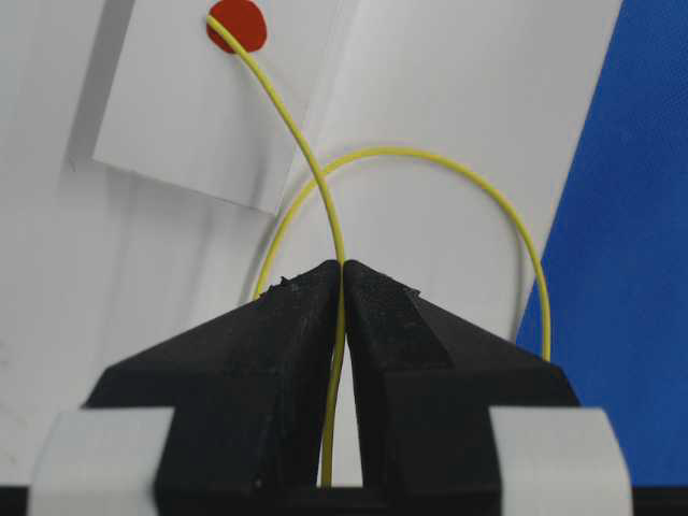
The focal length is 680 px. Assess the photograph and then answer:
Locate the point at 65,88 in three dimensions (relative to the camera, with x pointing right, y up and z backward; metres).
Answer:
(-0.080, 0.049, -0.204)

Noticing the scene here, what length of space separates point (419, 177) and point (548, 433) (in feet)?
0.509

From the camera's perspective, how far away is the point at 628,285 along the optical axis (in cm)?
23.6

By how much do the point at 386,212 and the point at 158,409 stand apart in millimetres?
154

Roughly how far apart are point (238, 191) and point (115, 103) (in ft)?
0.137

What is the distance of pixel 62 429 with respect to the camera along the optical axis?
68 millimetres

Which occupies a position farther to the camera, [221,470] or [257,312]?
[257,312]

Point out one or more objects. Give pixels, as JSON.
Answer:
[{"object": "solder", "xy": [320, 177]}]

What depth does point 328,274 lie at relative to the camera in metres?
0.146

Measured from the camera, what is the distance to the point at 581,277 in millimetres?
234

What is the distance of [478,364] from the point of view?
0.262 ft

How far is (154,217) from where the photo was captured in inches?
8.31

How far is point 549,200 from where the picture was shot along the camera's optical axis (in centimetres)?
22.0

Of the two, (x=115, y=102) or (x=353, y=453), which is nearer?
(x=115, y=102)

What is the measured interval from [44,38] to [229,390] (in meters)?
0.168

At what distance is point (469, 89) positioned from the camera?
0.704ft

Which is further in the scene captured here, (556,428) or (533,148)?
(533,148)

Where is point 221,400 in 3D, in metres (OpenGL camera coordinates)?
(-0.012, -0.015, -0.072)
